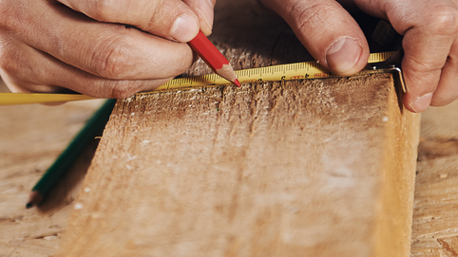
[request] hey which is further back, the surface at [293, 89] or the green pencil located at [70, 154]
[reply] the green pencil located at [70, 154]
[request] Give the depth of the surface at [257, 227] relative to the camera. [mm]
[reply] about 320 millimeters
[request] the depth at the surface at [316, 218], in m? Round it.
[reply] about 0.32 meters
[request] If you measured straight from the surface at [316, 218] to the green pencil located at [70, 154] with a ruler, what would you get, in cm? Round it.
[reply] about 16 centimeters
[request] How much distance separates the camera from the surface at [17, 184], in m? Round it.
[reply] about 0.45 meters
